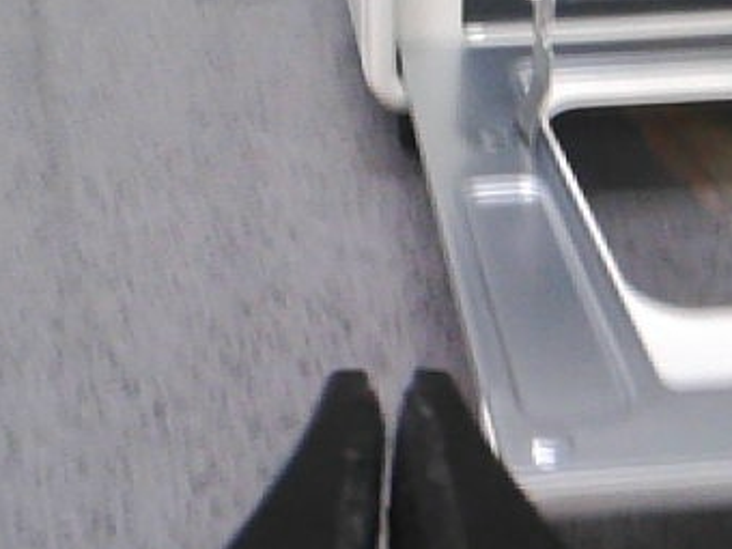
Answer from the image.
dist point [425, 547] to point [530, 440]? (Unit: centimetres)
9 cm.
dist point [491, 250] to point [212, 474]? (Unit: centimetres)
7 cm.
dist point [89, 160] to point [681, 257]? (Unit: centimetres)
18 cm.
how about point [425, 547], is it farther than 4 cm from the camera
Yes.
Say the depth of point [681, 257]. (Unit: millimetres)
270 mm.
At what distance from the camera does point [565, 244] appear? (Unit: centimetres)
21 cm.
